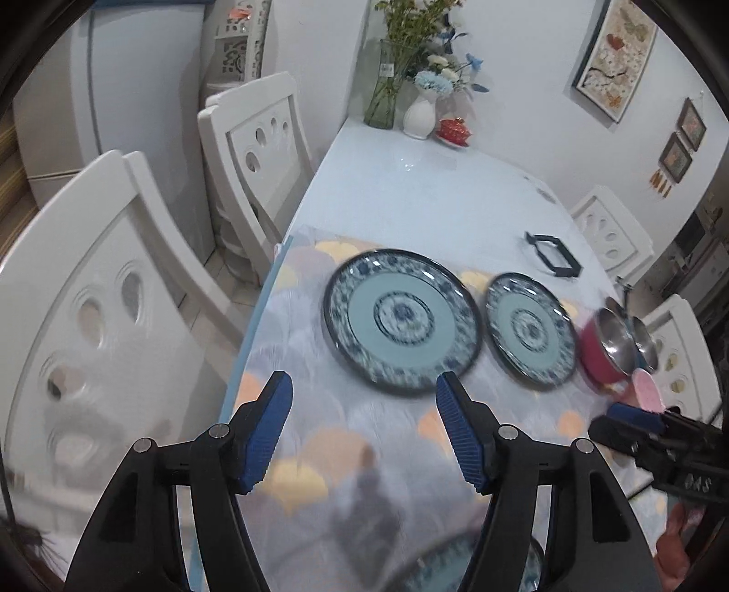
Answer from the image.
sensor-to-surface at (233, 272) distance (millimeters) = 1216
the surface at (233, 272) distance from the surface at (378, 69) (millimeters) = 1043
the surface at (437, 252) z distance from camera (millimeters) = 394
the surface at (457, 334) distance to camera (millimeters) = 294
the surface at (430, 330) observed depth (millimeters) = 294
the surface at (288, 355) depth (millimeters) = 244
